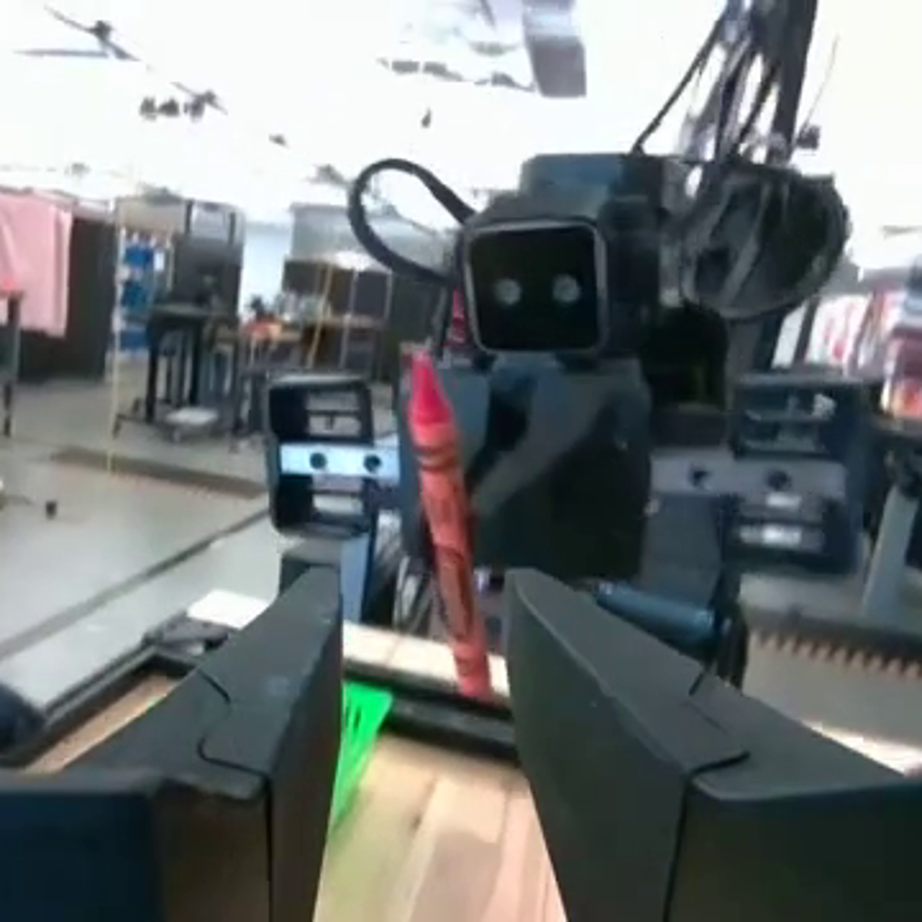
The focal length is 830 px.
how far to strafe and how far to raise or lower to aim at the green basket at 364,703
Answer: Left by 0.006 m, down by 0.261 m
How far sideways must you move the gripper to be aligned with the orange-red crayon at 444,498?
Answer: Right by 0.009 m
Estimate the distance between the camera and the orange-red crayon at 444,498.
Answer: 0.179 m
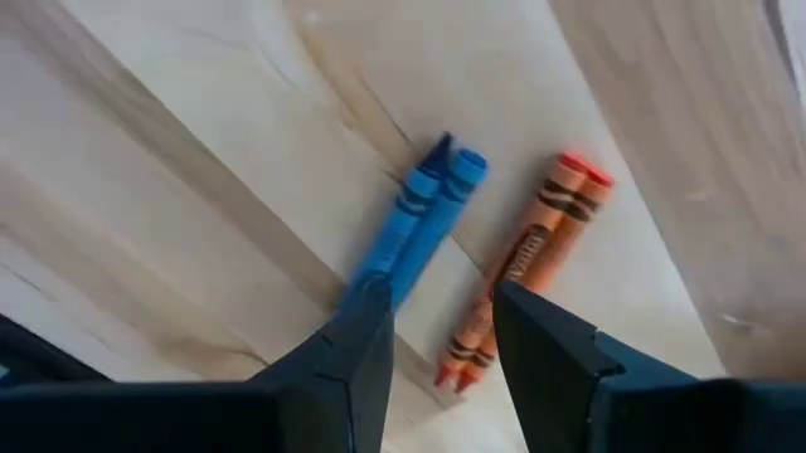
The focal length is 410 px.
how far to strafe and how far to raise or lower to aim at the orange-red crayon at 592,195
Answer: Right by 0.038 m, up by 0.025 m
How far sideways must you move the gripper to be aligned with the blue crayon at 421,186?
Answer: Left by 0.008 m
Estimate the distance between the camera and the orange-red crayon at 592,195.
Answer: 0.110 m
